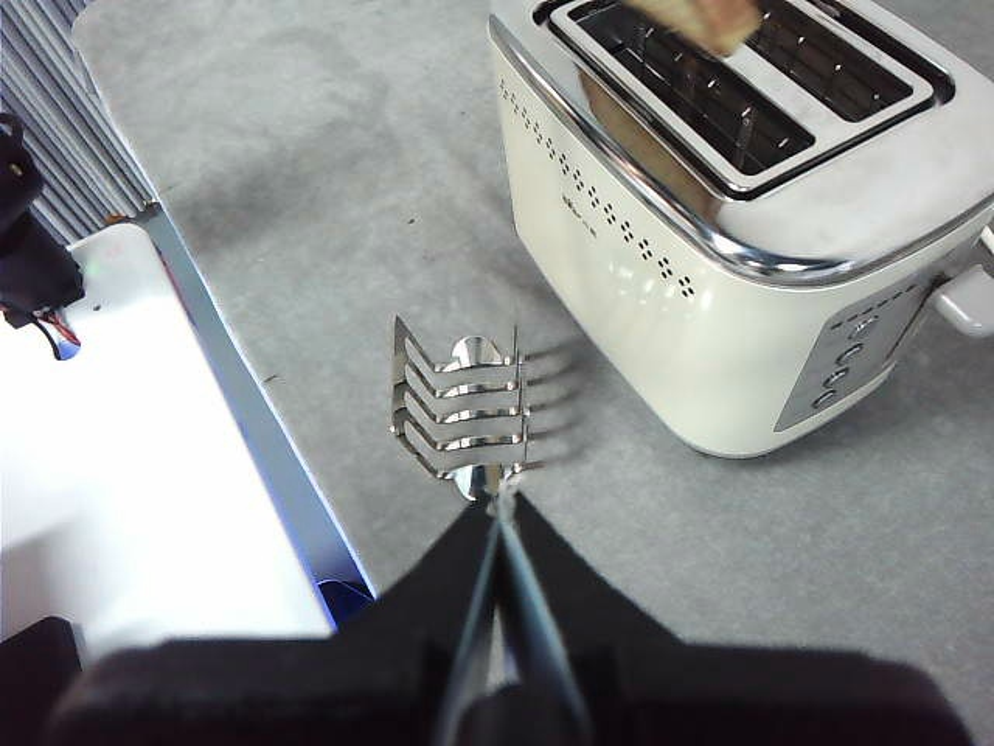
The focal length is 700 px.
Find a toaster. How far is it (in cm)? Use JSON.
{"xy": [750, 221], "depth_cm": 26.6}
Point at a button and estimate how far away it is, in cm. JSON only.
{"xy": [864, 327], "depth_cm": 29.9}
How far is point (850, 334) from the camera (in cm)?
30.1
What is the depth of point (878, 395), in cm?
41.7
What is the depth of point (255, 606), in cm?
38.8
